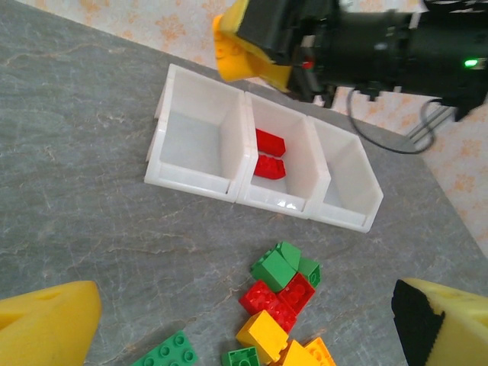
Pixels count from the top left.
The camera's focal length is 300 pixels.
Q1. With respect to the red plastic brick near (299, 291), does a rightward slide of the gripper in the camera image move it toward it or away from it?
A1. toward it

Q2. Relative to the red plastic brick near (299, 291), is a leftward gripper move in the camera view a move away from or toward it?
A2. away from

